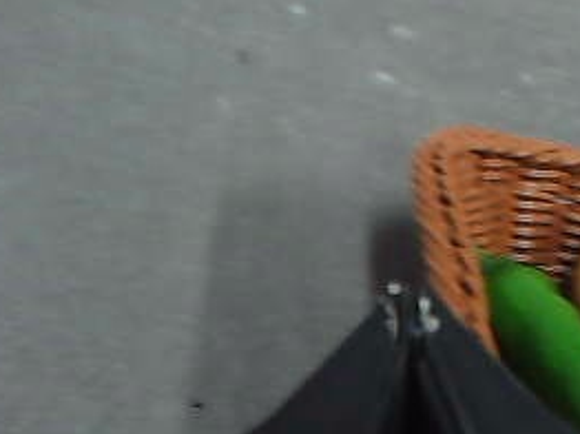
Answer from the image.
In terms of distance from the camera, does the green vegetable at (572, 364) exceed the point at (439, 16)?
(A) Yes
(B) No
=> (B) No
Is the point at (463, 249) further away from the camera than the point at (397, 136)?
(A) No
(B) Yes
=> (A) No
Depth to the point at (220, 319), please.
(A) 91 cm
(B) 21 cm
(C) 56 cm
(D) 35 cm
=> (D) 35 cm
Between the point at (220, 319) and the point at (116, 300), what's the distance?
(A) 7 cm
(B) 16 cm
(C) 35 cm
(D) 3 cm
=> (D) 3 cm
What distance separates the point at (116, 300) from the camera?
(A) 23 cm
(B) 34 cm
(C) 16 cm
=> (B) 34 cm
